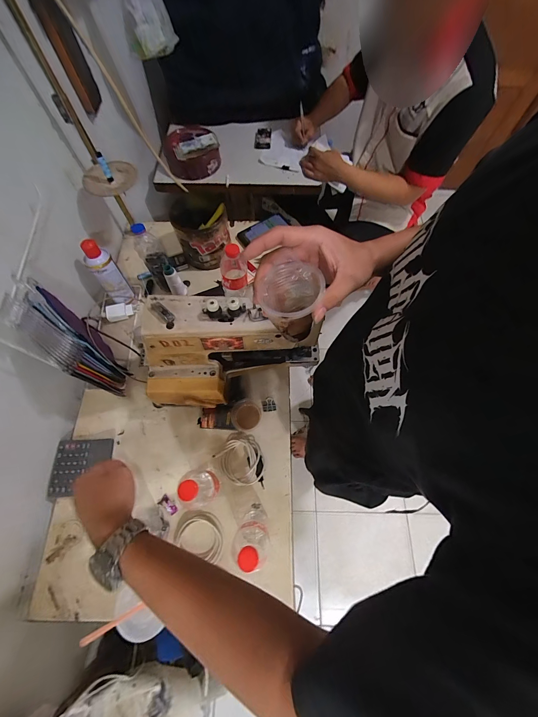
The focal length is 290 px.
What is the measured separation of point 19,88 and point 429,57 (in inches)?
42.68

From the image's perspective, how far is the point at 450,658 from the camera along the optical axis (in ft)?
0.499

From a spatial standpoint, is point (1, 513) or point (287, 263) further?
point (1, 513)

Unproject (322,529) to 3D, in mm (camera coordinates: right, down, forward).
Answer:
(244, 783, 1309)

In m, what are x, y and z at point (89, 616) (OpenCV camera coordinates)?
(-0.355, 0.512, 0.567)

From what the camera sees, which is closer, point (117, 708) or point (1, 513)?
point (1, 513)

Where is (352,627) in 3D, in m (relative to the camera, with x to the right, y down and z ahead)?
(0.062, 0.198, 0.210)

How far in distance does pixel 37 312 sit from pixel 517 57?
1.793m

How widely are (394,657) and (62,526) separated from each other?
71.3cm

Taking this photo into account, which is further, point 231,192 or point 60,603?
point 231,192

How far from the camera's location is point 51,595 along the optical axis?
1.861 feet

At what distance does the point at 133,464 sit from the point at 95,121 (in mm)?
912

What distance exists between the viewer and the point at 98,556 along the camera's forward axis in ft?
0.940

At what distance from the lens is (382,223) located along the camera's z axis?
1088 millimetres

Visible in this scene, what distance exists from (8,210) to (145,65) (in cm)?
53.4

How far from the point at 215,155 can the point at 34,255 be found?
667 millimetres

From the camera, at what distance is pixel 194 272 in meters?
0.876

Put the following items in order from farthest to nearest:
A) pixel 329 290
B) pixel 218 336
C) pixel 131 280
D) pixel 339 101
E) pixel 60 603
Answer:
pixel 339 101
pixel 131 280
pixel 60 603
pixel 218 336
pixel 329 290

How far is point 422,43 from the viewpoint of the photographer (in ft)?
2.712

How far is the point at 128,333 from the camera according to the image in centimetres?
81.0

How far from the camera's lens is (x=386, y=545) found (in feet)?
4.220

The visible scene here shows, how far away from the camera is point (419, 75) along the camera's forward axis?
887 millimetres

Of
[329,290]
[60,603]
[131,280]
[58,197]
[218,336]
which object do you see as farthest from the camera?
[131,280]
